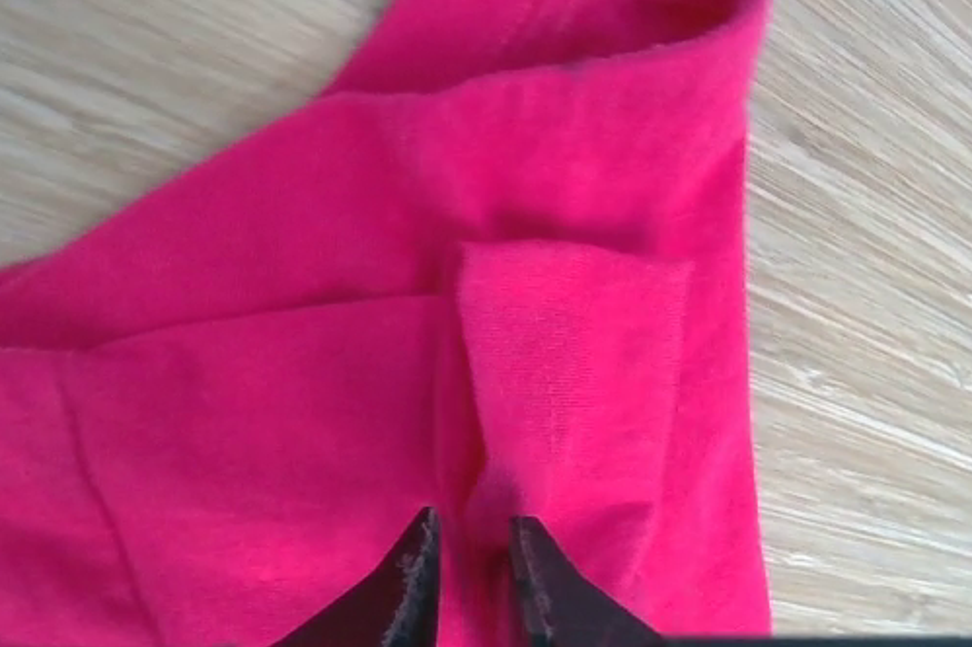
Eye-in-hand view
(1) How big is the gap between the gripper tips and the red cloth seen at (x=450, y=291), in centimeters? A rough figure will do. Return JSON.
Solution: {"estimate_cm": 5}
